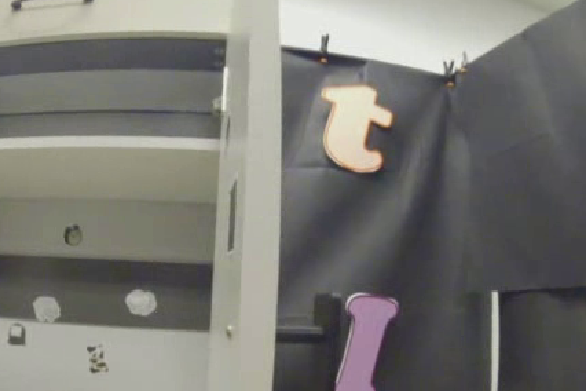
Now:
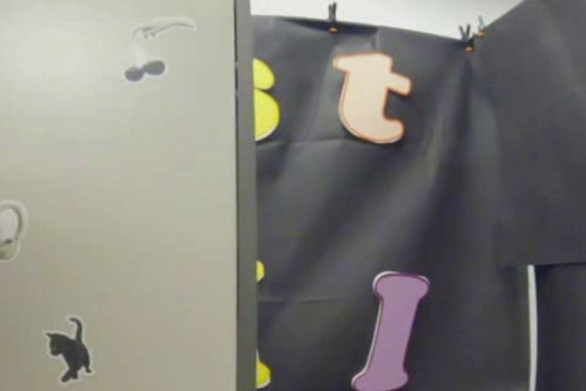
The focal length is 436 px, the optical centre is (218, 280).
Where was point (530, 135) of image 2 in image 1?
[502, 169]
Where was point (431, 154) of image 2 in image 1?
[407, 185]
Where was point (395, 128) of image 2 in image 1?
[375, 159]
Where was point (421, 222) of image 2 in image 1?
[394, 248]
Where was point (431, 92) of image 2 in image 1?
[411, 126]
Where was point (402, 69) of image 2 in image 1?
[385, 102]
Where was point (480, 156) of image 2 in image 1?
[453, 187]
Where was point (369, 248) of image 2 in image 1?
[344, 270]
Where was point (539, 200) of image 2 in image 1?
[507, 230]
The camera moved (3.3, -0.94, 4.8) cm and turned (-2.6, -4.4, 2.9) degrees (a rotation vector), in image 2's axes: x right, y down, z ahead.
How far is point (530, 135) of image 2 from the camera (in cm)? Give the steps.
Same point in image 1: (502, 169)
Lens distortion: too large to triangulate
Estimated depth ≈ 70.6 cm
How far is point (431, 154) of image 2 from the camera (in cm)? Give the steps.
Same point in image 1: (407, 185)
Lens distortion: too large to triangulate
Estimated depth ≈ 87.6 cm
